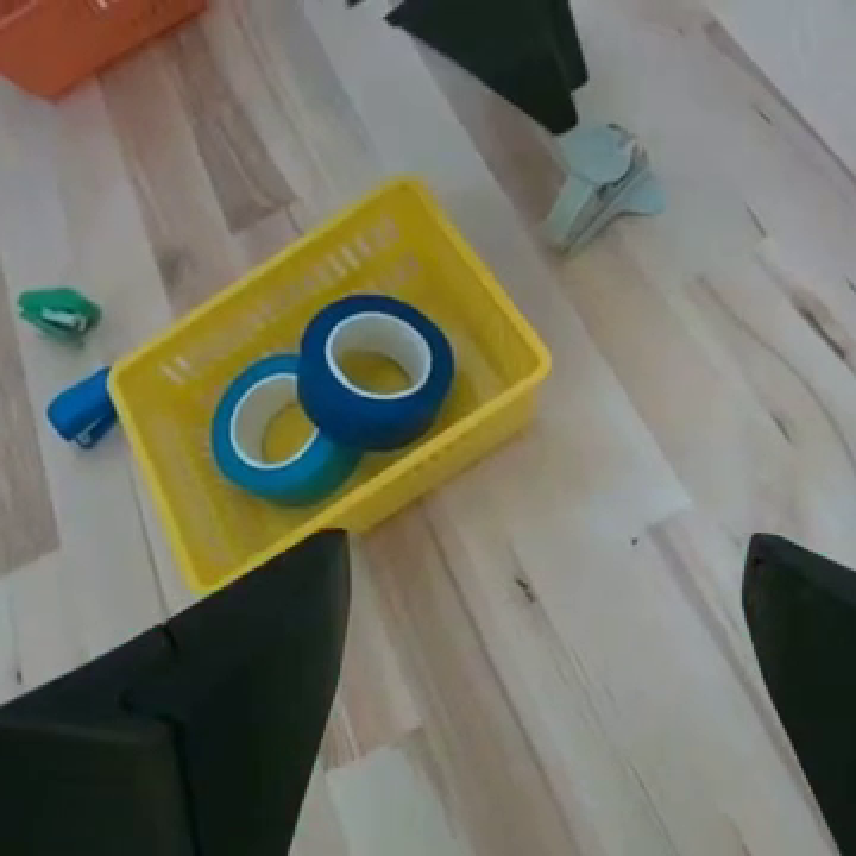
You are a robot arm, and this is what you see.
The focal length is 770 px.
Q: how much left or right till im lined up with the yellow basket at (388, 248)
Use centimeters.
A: About 4.9 centimeters to the left, I think.
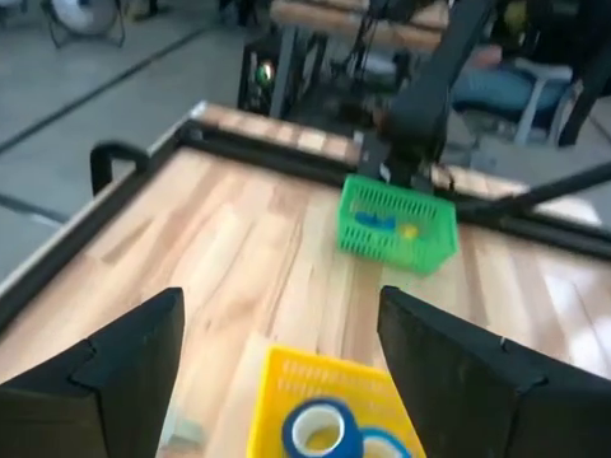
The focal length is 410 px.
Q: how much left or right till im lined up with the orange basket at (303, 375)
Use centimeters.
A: About 4.1 centimeters to the right, I think.
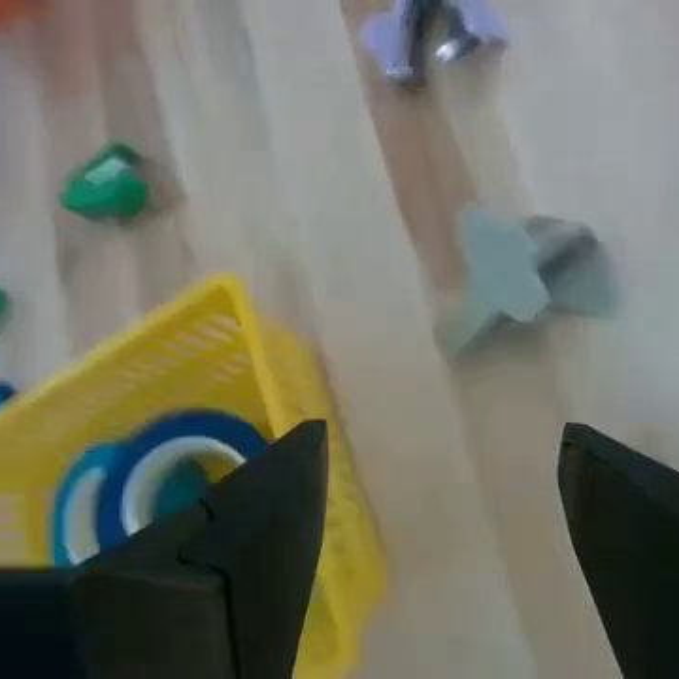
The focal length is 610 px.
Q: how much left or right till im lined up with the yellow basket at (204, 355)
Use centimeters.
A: About 7.4 centimeters to the left, I think.
